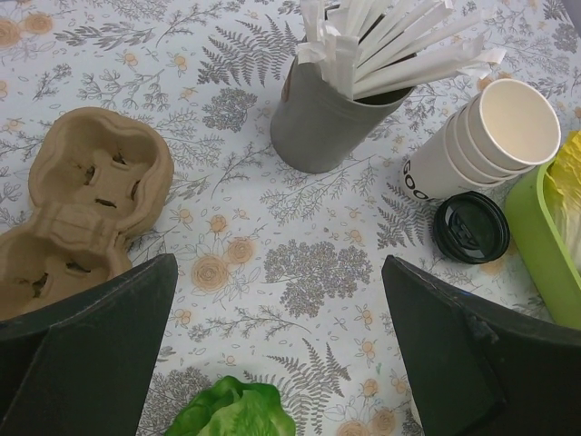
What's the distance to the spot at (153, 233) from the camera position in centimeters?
38.3 centimeters

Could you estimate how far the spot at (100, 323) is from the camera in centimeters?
8.9 centimeters

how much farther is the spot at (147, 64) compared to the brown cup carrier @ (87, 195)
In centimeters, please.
8.7 centimeters

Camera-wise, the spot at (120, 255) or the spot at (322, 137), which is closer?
the spot at (120, 255)

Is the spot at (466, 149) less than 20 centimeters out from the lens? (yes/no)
no

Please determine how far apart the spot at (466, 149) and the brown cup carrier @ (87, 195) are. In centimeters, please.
36.7 centimeters

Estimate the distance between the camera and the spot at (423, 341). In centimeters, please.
10.9 centimeters

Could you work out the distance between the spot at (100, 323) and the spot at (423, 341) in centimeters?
9.2 centimeters

